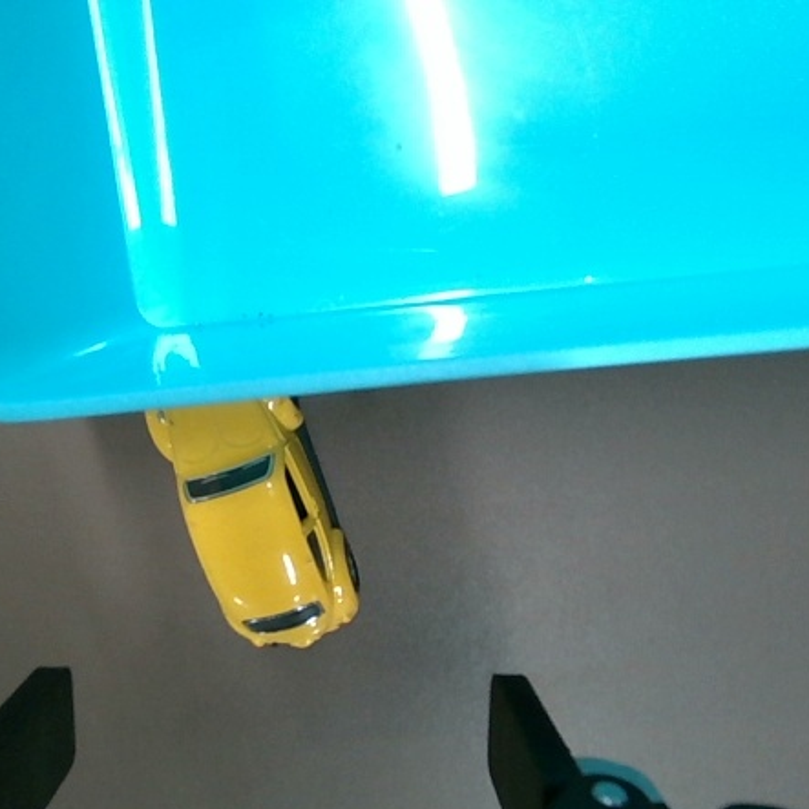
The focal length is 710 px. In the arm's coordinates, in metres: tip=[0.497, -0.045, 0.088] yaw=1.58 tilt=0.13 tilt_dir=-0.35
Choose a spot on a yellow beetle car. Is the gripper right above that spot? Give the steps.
Yellow beetle car: pixel (274, 552)
Where the gripper would land: (304, 597)
Error right in the image ~ -0.009 m
Error up in the image ~ 0.015 m
Image right, in the arm's axes = (cos(yaw), sin(yaw)) = (cos(1.58), sin(1.58)) = (-0.009, 1.000)
Image up, in the arm's axes = (-sin(yaw), cos(yaw)) = (-1.000, -0.009)
Move = error right * image right + error up * image up = -0.009 * (-0.009, 1.000) + 0.015 * (-1.000, -0.009) = (-0.015, -0.009) m
Target = tip + move = (0.497, -0.045) + (-0.015, -0.009) = (0.482, -0.054) m
Length of the move = sqrt((-0.015)**2 + (-0.009)**2) = 0.017 m
Lined up (within 0.02 m)? 0.017 < 0.02, so yes
